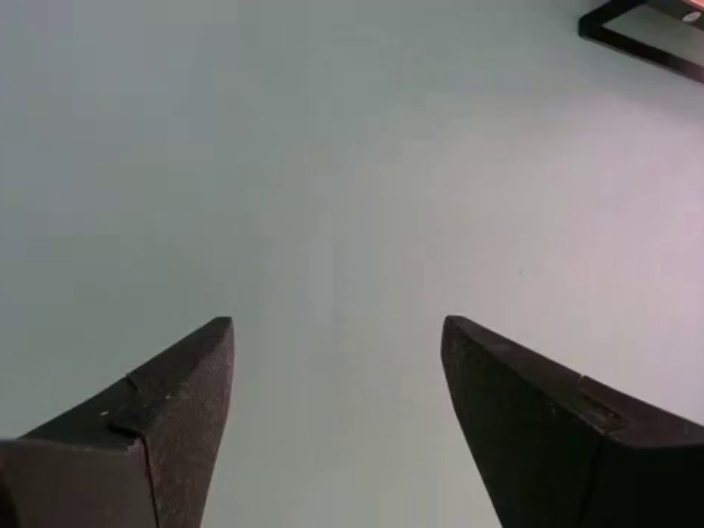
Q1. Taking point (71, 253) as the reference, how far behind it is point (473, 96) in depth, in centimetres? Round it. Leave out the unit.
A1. 11

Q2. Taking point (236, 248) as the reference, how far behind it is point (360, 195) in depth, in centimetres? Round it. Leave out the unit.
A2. 3

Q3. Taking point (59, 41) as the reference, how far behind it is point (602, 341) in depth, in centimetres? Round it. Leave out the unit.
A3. 12

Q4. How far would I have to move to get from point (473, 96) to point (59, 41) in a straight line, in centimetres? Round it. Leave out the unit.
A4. 22

